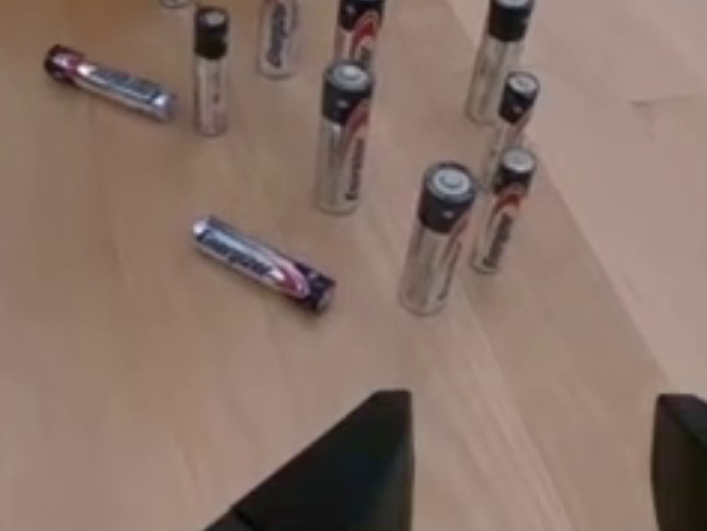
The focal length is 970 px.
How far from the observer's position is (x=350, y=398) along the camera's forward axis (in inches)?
10.09

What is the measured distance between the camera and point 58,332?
26.0 centimetres

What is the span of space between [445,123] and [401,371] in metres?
0.103

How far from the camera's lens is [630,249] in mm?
301

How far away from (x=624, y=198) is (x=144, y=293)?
0.512ft

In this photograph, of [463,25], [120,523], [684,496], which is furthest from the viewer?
[463,25]

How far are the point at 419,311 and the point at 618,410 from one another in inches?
2.45

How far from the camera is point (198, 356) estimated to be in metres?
0.260

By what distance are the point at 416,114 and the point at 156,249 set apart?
10.3 cm

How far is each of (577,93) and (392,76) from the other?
68 millimetres

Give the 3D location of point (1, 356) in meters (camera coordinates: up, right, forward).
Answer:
(-0.023, -0.088, 0.254)

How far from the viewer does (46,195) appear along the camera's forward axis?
0.289 metres

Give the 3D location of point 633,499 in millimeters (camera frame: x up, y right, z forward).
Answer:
(-61, 73, 245)

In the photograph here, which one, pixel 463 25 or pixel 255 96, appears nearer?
pixel 255 96

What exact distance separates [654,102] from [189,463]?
0.706ft

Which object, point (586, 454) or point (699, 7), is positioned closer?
point (586, 454)

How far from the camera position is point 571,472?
9.79 inches

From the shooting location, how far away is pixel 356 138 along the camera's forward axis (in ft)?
0.903

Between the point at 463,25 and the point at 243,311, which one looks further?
the point at 463,25

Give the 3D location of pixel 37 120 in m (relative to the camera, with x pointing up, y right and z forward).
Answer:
(0.045, -0.097, 0.308)

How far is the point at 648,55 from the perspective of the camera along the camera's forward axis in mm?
366

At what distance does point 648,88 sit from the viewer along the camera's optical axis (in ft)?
1.158

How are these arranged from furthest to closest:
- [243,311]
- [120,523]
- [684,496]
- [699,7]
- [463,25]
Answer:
[699,7], [463,25], [243,311], [120,523], [684,496]
